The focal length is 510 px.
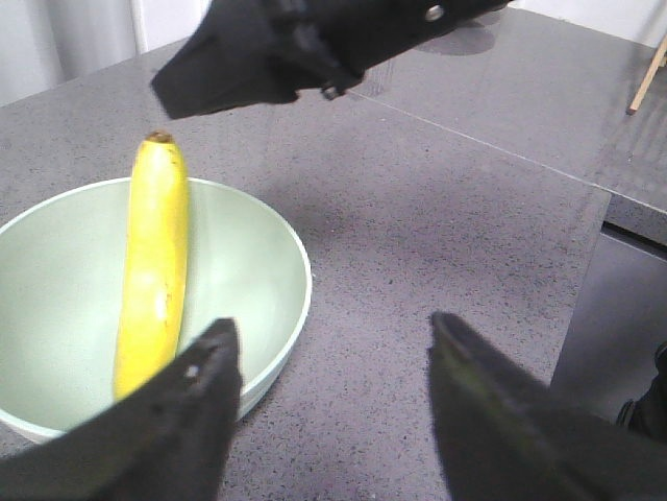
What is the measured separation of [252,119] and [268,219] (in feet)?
0.96

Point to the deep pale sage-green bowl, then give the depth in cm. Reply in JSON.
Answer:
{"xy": [273, 273], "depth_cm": 35.9}

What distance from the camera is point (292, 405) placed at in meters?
0.35

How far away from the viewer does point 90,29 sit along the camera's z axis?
2.120 ft

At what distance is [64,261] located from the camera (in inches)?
13.81

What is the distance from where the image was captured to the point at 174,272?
1.119ft

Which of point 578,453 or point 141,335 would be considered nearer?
point 578,453

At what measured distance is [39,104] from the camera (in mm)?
575

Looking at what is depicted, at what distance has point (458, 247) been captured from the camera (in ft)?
1.62

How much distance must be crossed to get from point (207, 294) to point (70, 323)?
0.303 feet

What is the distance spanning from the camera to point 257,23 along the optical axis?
0.22 metres

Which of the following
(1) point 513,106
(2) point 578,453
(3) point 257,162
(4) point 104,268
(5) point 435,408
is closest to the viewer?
(2) point 578,453

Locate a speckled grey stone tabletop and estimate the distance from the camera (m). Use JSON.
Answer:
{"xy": [438, 219], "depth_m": 0.522}

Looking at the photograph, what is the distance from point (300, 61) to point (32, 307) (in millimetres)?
231

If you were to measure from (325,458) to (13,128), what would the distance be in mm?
462

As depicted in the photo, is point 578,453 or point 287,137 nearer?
point 578,453

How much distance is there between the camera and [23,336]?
304 millimetres

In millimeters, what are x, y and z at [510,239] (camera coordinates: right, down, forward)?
(176, 10, 515)

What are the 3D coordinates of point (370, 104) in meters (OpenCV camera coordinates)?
(0.048, -0.164, 0.678)
